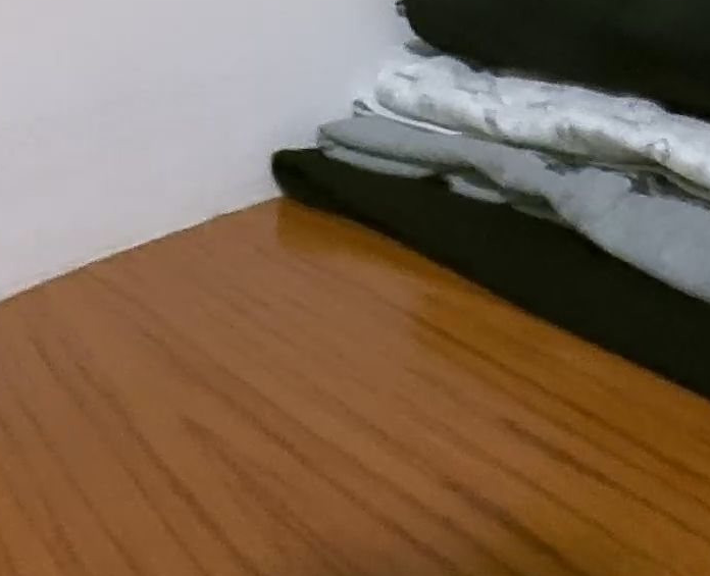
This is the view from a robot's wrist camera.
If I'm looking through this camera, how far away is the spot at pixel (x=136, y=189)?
About 39.2 cm.
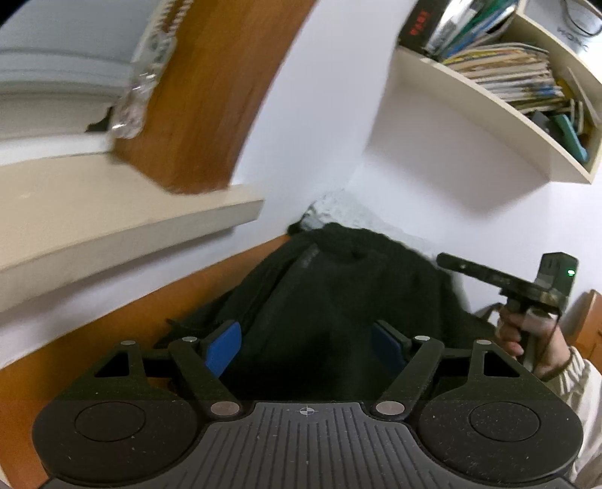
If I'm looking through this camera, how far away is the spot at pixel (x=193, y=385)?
About 6.8 cm.
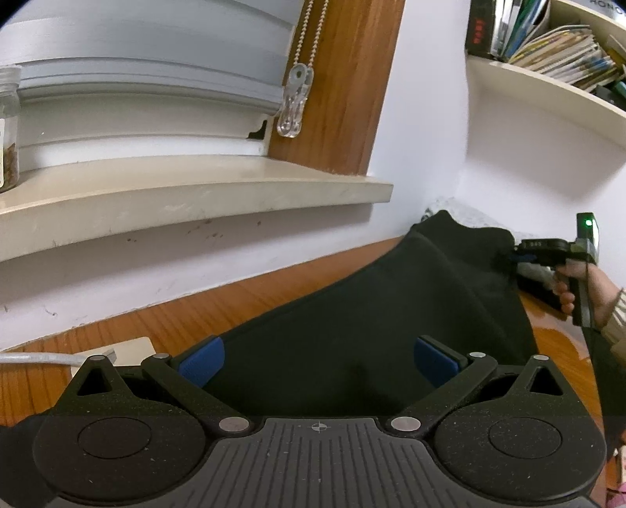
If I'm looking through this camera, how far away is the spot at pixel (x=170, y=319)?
About 21.2 cm.
